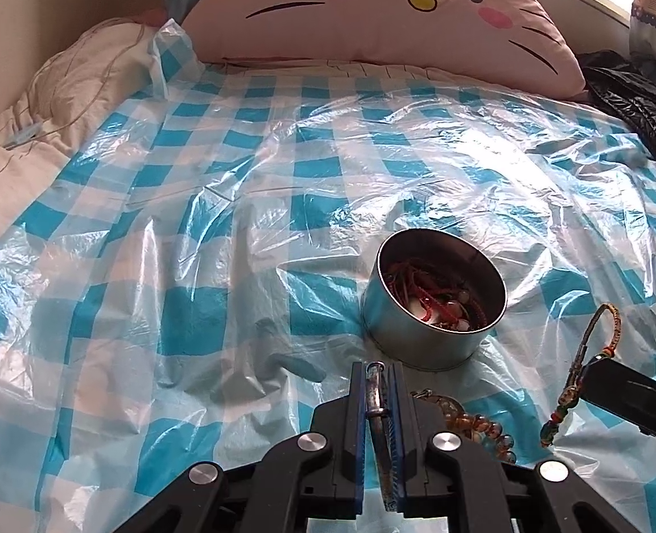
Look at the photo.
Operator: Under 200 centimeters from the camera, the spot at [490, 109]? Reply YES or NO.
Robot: YES
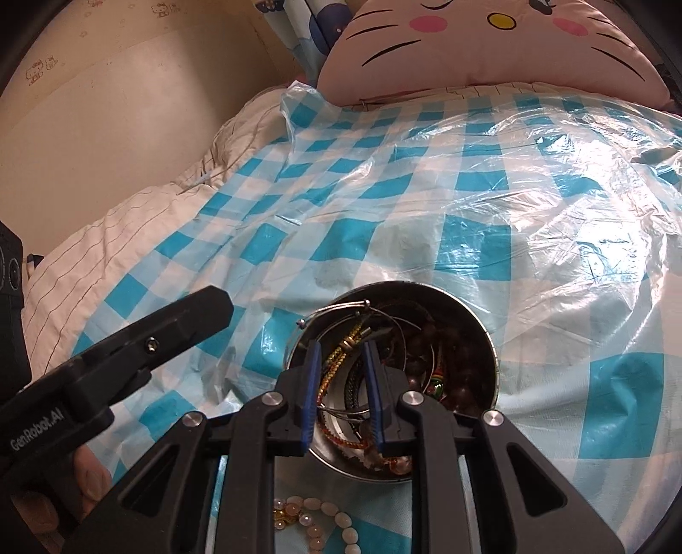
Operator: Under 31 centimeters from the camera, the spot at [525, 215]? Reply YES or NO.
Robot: YES
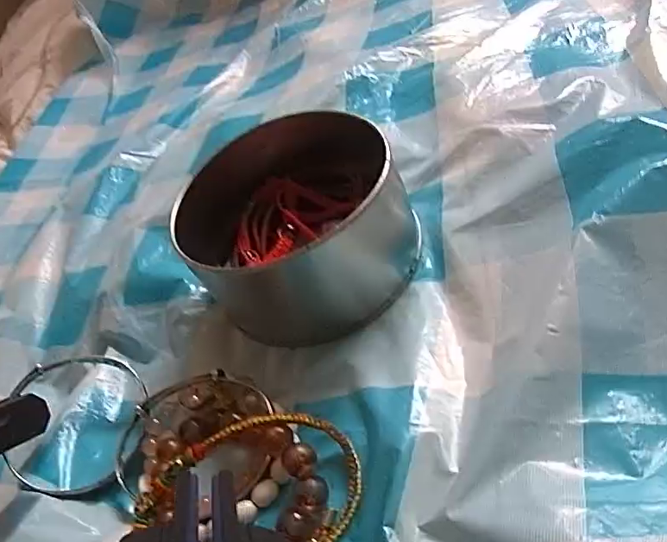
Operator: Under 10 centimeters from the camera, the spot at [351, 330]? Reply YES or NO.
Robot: NO
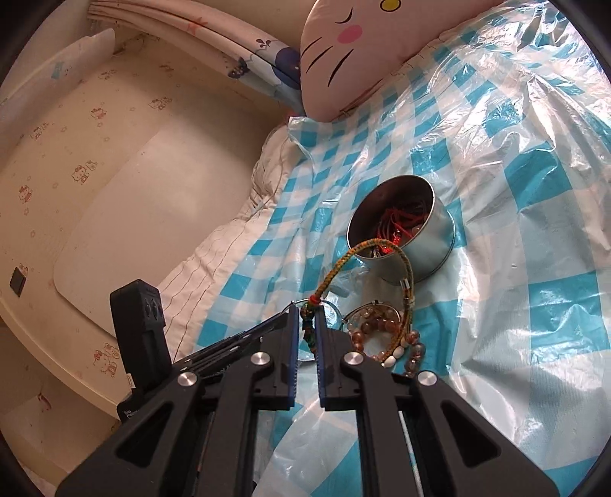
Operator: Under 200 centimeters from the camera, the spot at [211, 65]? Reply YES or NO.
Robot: YES
